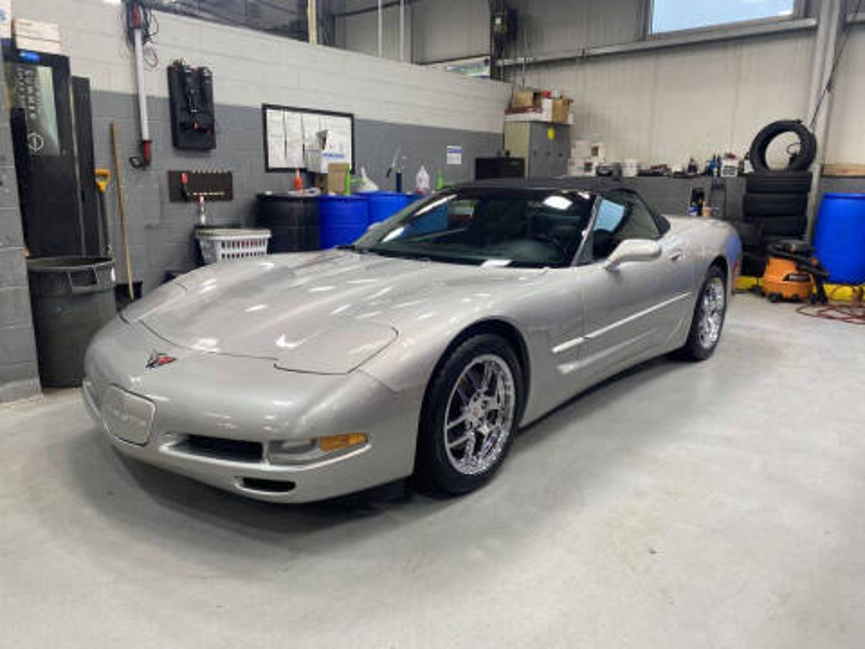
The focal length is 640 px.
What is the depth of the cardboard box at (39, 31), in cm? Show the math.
Opposite edges: (13, 28), (59, 31)
Physical size ≈ 32.1 cm
Size in the image = sqrt((59 - 13)^2 + (31 - 28)^2) = 46 px
Distance = focal length * physical size / size in the image = 640 * 32.1 / 46 = 446.6 cm
